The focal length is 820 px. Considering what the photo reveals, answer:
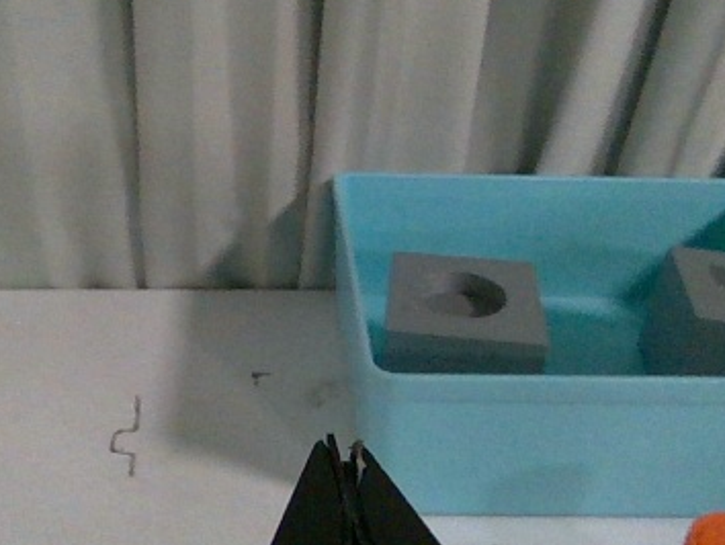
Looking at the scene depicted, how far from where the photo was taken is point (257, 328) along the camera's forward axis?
23.23 inches

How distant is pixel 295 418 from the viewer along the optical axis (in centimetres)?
51.3

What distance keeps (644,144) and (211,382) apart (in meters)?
0.349

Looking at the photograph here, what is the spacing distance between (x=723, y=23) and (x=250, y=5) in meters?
0.304

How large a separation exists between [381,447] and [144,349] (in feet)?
0.704

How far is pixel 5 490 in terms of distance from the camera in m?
0.441

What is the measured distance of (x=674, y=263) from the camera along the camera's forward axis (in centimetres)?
54.2

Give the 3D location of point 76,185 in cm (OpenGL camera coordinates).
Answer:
(-20.4, 6.2, -56.4)

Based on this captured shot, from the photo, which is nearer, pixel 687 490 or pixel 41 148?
pixel 687 490

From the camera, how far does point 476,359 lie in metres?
0.464

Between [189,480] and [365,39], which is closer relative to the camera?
[189,480]

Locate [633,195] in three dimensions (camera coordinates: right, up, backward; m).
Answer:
(0.192, 0.055, -0.619)

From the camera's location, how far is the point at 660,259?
65.0 cm

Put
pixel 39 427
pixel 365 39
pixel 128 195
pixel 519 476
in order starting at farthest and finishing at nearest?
1. pixel 128 195
2. pixel 365 39
3. pixel 39 427
4. pixel 519 476

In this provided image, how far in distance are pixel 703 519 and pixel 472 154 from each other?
0.316 metres

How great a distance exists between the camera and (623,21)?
0.554m

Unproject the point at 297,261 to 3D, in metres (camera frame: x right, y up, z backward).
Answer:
(-0.050, 0.009, -0.627)

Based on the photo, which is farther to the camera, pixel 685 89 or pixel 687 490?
pixel 685 89

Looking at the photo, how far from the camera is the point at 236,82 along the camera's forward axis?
1.762 feet

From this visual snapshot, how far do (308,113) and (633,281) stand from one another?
0.935 feet

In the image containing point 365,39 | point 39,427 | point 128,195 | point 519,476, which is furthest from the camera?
point 128,195

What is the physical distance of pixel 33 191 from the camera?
561 mm

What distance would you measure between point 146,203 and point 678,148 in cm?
38.1
